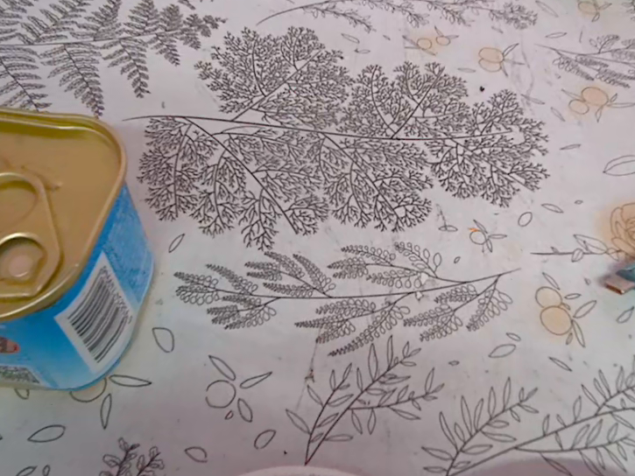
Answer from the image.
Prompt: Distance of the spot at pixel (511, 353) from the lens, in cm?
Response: 18.0 cm

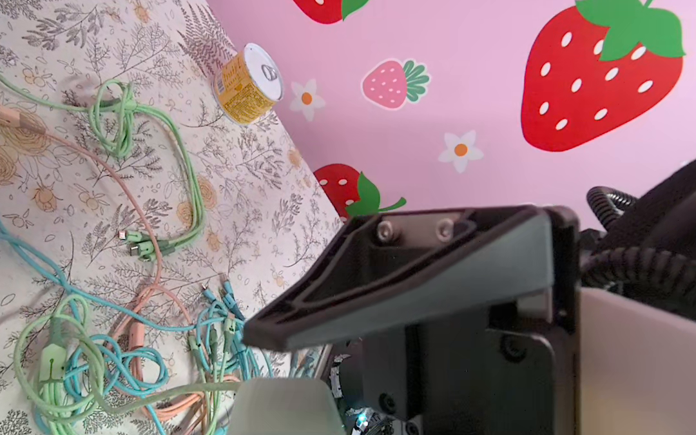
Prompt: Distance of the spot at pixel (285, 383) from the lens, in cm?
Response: 10.7 cm

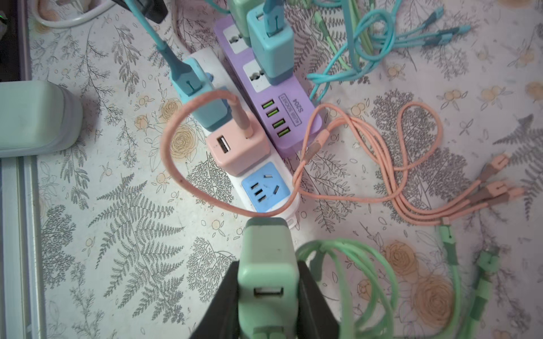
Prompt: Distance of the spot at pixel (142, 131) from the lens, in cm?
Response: 22.9 cm

